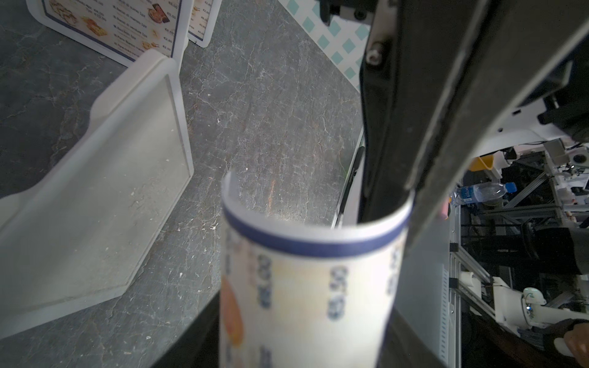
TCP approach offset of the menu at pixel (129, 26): 26.4 cm
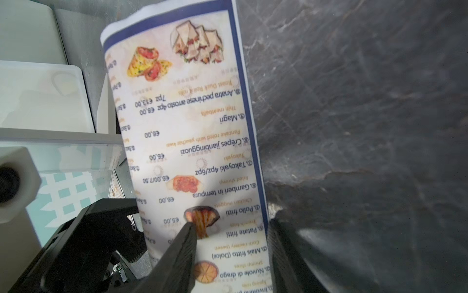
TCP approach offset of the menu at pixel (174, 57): 3.3 cm
